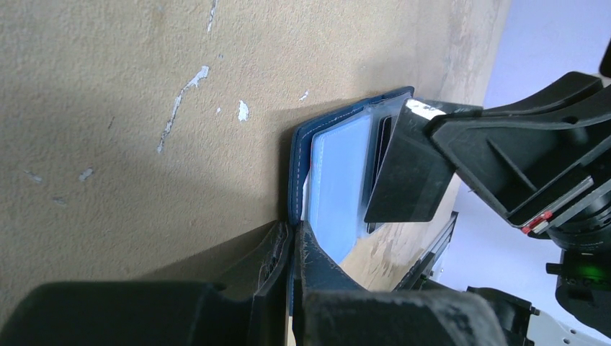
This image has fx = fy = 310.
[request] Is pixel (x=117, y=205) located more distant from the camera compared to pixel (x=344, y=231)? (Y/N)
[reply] N
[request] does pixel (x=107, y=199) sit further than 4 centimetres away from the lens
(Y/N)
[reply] Y
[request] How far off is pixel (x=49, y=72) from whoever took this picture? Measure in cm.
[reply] 6.6
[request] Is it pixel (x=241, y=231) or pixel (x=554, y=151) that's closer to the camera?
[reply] pixel (x=241, y=231)
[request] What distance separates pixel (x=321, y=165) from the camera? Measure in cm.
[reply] 14.3
